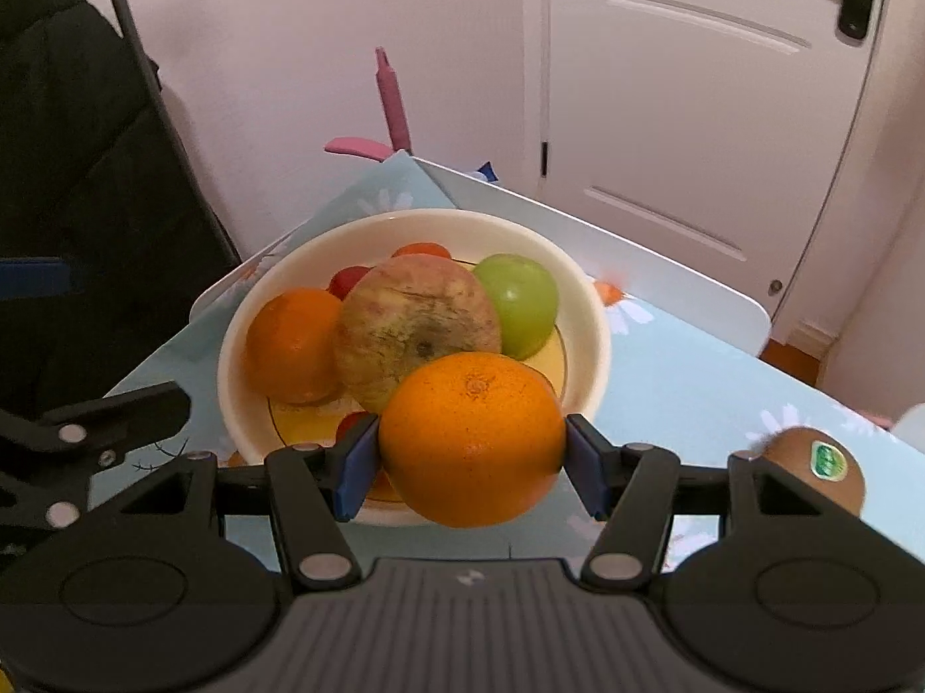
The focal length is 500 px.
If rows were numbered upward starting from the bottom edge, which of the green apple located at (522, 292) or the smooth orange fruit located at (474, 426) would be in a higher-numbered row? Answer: the green apple
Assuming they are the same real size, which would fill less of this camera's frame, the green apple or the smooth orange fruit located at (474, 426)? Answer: the green apple
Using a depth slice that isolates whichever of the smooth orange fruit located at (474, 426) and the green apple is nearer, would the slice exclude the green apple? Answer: yes
